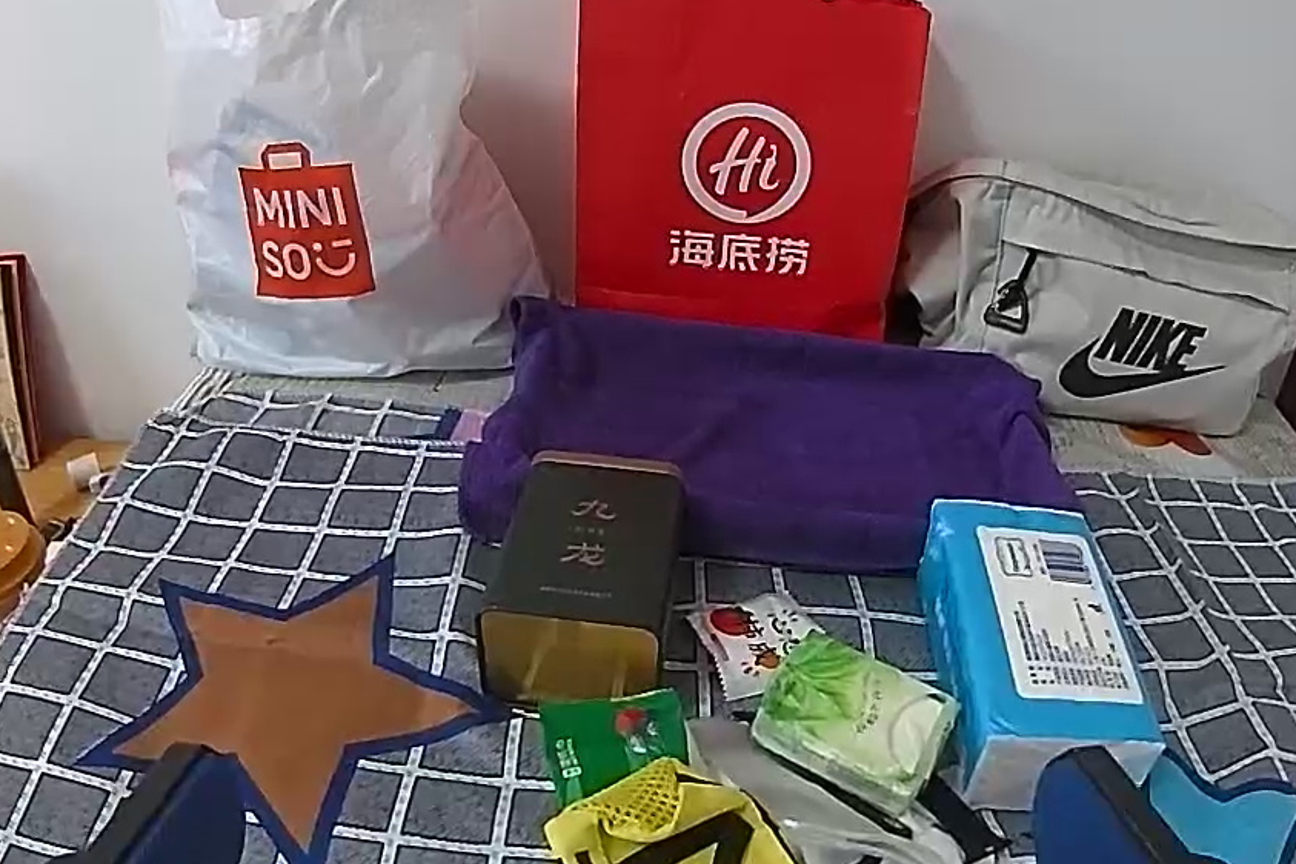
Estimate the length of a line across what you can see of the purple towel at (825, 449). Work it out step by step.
Real span ≈ 35.8 cm
Endpoints: (484, 419), (1062, 471)
Apparent span = √((1062 - 484)² + (471 - 419)²) = 580 px
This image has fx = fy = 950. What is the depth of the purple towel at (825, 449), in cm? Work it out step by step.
Distance = focal length × real span / apparent span = 950 × 35.8 / 580 = 58.6 cm
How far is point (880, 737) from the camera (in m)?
0.368
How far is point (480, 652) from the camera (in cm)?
41.1
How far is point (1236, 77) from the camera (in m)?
0.649
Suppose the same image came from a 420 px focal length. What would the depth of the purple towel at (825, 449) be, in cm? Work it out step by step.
Distance = focal length × real span / apparent span = 420 × 35.8 / 580 = 25.9 cm
